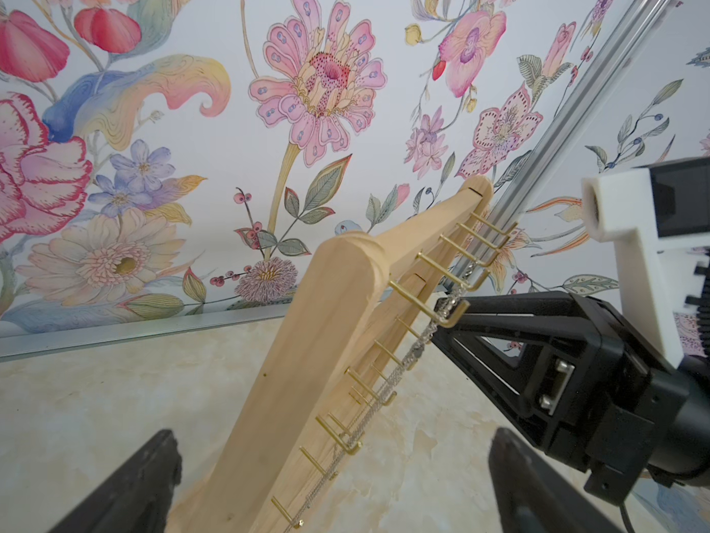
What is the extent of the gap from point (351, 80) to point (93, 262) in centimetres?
30.7

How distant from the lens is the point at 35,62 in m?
0.214

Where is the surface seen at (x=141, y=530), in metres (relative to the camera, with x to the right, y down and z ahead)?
(-0.050, 0.058, 0.080)

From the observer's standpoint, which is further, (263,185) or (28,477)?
(263,185)

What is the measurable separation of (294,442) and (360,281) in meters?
0.073

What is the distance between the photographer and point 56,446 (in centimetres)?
26.3

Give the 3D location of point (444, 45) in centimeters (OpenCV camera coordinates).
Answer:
(10.0, -23.7, 39.1)

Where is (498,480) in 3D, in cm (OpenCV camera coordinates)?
(3.8, 5.3, 9.6)

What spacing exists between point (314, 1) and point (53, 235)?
0.296 m

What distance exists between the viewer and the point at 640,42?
0.557 meters

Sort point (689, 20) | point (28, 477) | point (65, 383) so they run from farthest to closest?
1. point (689, 20)
2. point (65, 383)
3. point (28, 477)

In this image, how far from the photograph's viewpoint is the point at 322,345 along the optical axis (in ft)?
0.392

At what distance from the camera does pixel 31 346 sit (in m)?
0.319

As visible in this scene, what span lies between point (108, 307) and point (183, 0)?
0.292 meters

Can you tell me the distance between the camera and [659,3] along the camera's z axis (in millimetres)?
527

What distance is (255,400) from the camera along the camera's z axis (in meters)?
0.138

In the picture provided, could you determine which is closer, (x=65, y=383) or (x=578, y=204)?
(x=65, y=383)

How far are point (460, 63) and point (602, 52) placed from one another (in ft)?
1.048

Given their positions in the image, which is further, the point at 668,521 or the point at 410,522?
the point at 668,521

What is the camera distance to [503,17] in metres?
0.417

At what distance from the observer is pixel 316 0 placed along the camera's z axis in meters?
0.285

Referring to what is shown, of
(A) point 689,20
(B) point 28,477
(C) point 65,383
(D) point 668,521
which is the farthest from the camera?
(D) point 668,521

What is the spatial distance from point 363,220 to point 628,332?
0.362m
